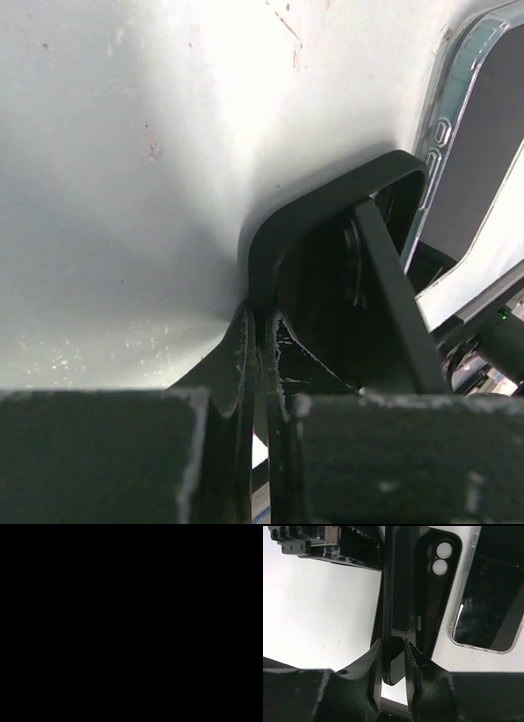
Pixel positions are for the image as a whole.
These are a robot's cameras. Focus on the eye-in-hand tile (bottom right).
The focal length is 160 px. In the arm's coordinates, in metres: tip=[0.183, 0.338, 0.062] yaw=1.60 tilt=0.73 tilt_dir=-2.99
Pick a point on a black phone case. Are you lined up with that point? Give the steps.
Black phone case: pixel (426, 587)
Going straight down, the gripper lands at: (393, 643)
Offset right in the image ≈ 0.032 m
Offset up in the image ≈ 0.052 m
Image right, in the arm's axes = (cos(yaw), sin(yaw)) = (cos(1.60), sin(1.60)) = (-0.029, 1.000)
Image up, in the arm's axes = (-sin(yaw), cos(yaw)) = (-1.000, -0.029)
Move = offset right · image right + offset up · image up = 0.032 · (-0.029, 1.000) + 0.052 · (-1.000, -0.029) = (-0.053, 0.030) m
Goal = tip + move = (0.183, 0.338) + (-0.053, 0.030) = (0.130, 0.368) m
Distance to move = √((-0.053)² + 0.030²) = 0.061 m
Lined up (within 0.02 m)? 0.061 ≥ 0.02, so no
